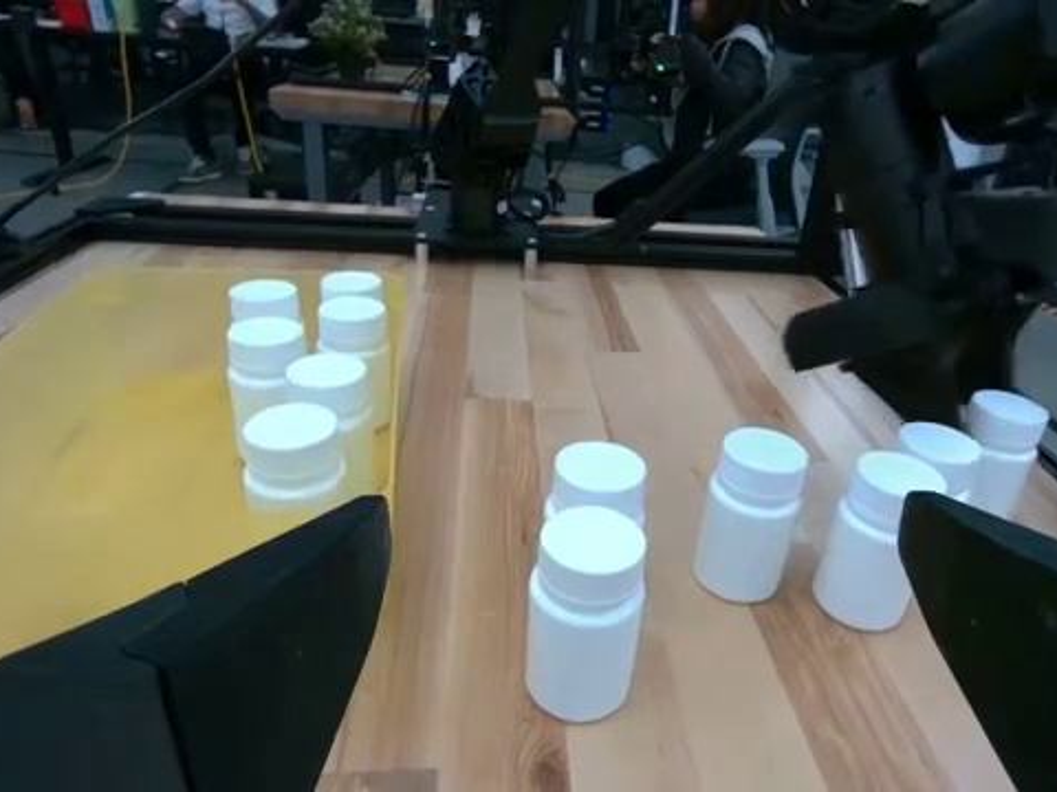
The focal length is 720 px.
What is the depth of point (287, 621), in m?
0.078
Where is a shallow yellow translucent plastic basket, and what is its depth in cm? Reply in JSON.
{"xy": [62, 496], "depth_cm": 33.6}
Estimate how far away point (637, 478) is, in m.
0.271
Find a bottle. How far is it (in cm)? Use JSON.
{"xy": [586, 579], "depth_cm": 22.3}
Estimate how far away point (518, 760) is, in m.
0.241
